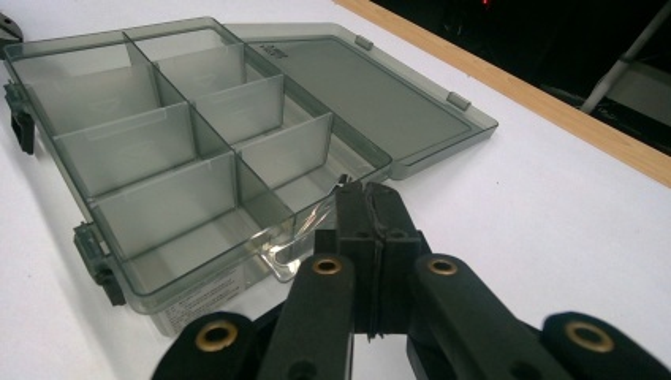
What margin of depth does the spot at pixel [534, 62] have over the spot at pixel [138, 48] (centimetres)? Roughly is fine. 118
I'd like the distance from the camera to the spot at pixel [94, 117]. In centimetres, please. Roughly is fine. 21
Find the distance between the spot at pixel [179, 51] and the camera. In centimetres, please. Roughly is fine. 26
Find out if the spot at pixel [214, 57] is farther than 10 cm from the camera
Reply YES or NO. YES
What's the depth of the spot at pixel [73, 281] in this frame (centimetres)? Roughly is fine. 15
